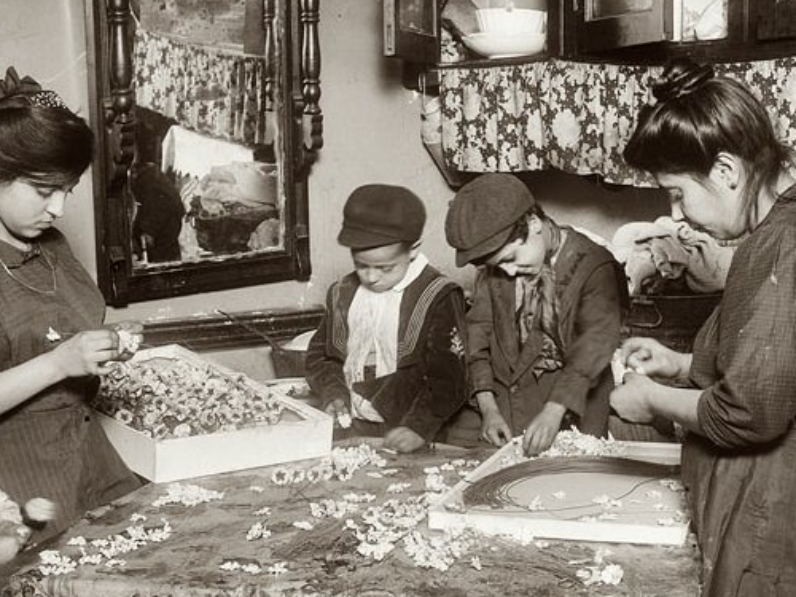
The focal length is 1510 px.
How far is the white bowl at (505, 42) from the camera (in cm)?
552.3
